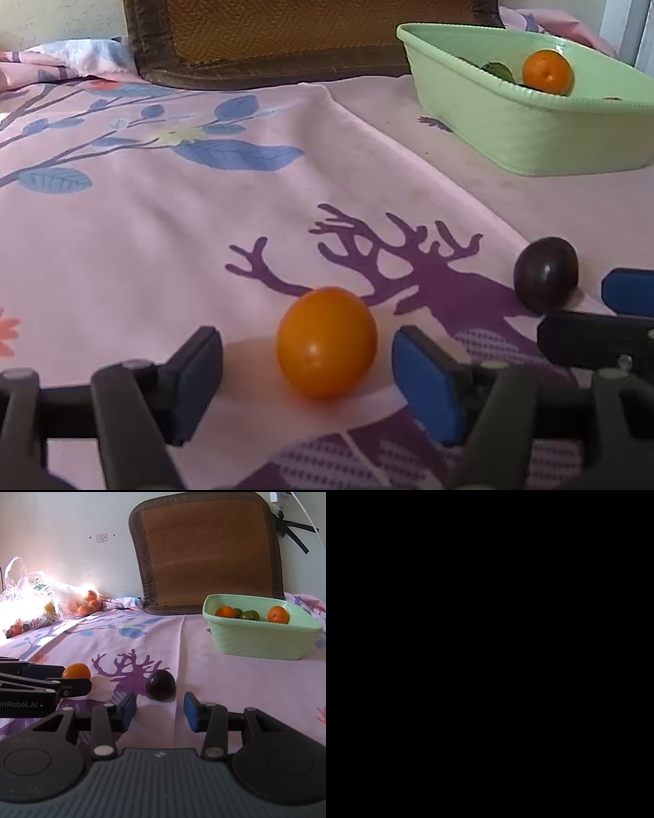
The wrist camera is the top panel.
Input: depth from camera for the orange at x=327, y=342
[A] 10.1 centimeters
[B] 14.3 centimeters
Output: B
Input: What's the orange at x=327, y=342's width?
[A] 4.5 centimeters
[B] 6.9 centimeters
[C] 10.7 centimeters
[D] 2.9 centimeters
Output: D
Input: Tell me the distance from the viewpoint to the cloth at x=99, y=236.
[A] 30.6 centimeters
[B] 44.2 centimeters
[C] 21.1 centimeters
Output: C
